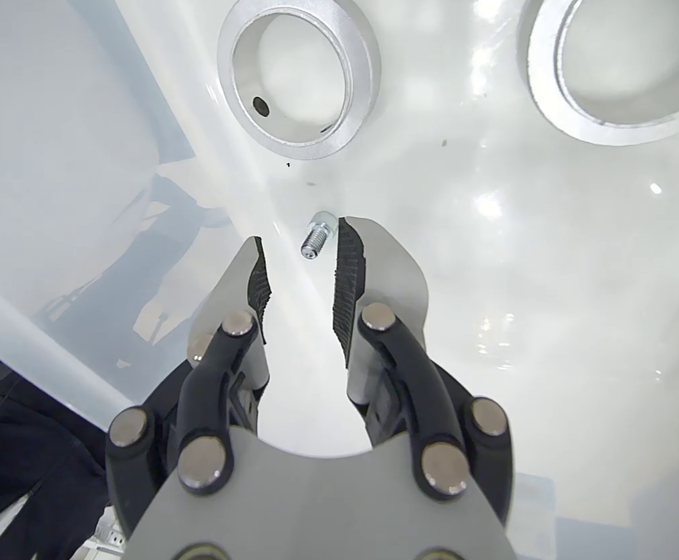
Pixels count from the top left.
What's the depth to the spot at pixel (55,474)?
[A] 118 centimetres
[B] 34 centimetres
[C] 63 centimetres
C
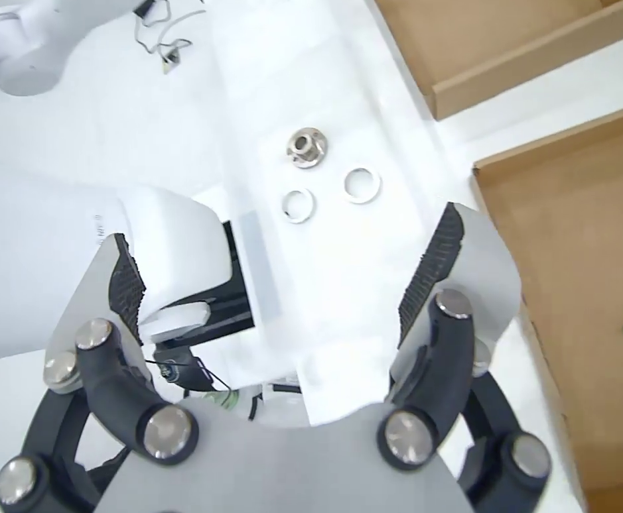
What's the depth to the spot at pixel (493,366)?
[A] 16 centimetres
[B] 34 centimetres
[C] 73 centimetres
B
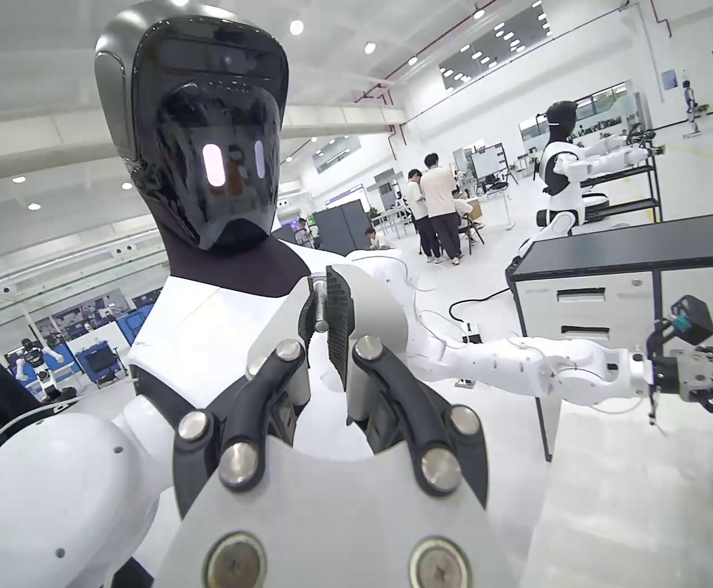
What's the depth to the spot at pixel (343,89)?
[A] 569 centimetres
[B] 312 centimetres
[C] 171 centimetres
A
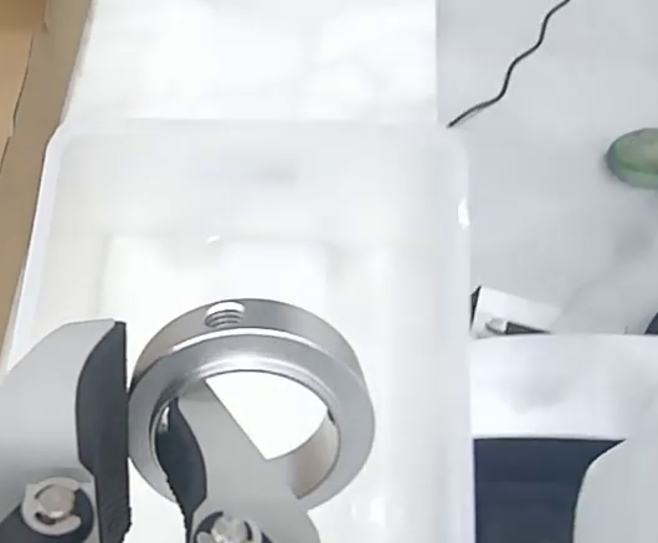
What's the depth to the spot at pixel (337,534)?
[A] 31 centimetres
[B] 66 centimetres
A
